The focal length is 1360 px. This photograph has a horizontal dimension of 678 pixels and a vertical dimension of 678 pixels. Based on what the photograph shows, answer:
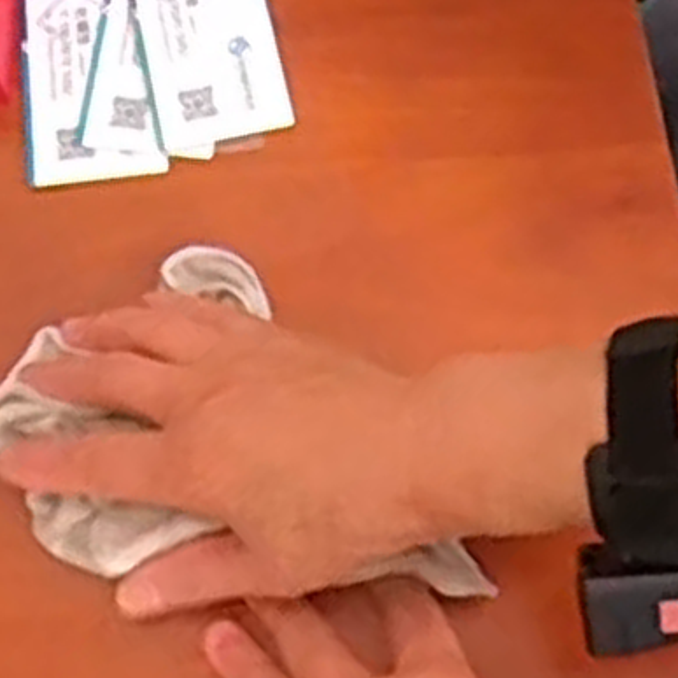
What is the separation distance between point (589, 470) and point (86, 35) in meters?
0.28

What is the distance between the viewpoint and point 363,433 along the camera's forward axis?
416 millimetres

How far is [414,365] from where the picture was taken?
1.626 feet

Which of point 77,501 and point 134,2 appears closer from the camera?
point 77,501

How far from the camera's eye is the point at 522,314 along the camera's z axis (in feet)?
1.64

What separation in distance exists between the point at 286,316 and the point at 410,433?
0.11 meters

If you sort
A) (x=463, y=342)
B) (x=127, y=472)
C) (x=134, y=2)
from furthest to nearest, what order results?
(x=134, y=2)
(x=463, y=342)
(x=127, y=472)

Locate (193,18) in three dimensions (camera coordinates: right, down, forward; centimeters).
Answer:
(-5.9, -13.0, 54.4)

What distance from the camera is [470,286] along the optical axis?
50.5 cm

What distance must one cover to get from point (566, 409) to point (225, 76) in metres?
0.22

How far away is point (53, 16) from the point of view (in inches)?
21.57

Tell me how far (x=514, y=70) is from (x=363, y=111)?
2.46 inches

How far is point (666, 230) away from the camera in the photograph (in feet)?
1.67

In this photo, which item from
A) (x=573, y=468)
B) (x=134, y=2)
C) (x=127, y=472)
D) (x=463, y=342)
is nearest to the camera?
(x=573, y=468)

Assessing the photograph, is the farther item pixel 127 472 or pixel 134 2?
pixel 134 2

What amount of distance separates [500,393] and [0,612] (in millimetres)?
194

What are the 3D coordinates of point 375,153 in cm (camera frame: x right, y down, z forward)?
(1.4, -7.2, 52.5)

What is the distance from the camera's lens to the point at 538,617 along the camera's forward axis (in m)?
0.48

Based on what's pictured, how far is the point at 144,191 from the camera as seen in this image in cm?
52.5

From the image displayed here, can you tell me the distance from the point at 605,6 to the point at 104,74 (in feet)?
0.67

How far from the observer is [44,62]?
21.27 inches

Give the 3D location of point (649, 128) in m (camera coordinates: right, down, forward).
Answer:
(0.122, -0.082, 0.526)

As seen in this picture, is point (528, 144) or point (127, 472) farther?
point (528, 144)
